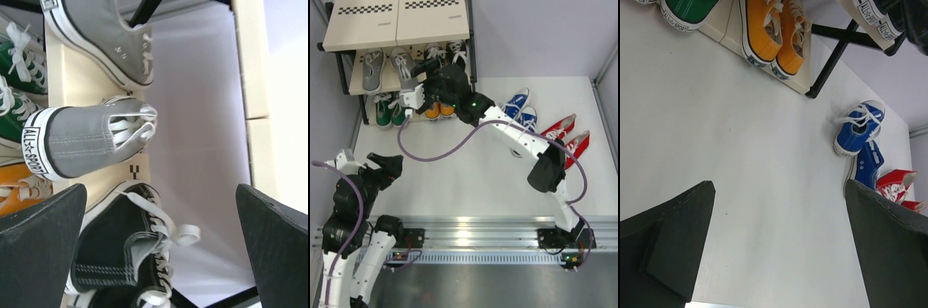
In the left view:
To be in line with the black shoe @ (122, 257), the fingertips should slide 3.4 centimeters to the left.
